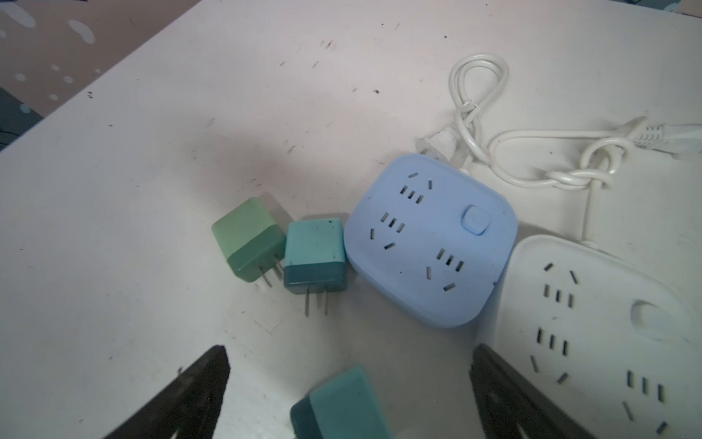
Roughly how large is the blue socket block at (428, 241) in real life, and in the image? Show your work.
True span: about 9.9 cm
Edge pixels: (393, 300), (467, 176)
Span in pixels = sqrt((467 - 393)^2 + (300 - 176)^2) = 144 px
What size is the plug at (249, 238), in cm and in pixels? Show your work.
True span: about 5.0 cm
Edge pixels: (231, 211), (269, 269)
Span in pixels = sqrt((269 - 231)^2 + (269 - 211)^2) = 69 px
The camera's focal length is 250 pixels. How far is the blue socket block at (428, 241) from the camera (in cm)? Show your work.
Distance from the camera = focal length * true span / span in pixels = 250 * 9.9 / 144 = 17.2 cm
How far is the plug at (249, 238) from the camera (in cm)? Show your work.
Distance from the camera = focal length * true span / span in pixels = 250 * 5.0 / 69 = 18.1 cm
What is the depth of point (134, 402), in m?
0.160
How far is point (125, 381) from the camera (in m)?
0.165
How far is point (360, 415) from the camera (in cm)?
13.0
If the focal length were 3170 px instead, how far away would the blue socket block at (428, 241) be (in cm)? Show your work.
Distance from the camera = focal length * true span / span in pixels = 3170 * 9.9 / 144 = 217.9 cm
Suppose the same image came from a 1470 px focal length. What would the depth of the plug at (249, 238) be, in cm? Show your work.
Distance from the camera = focal length * true span / span in pixels = 1470 * 5.0 / 69 = 106.5 cm
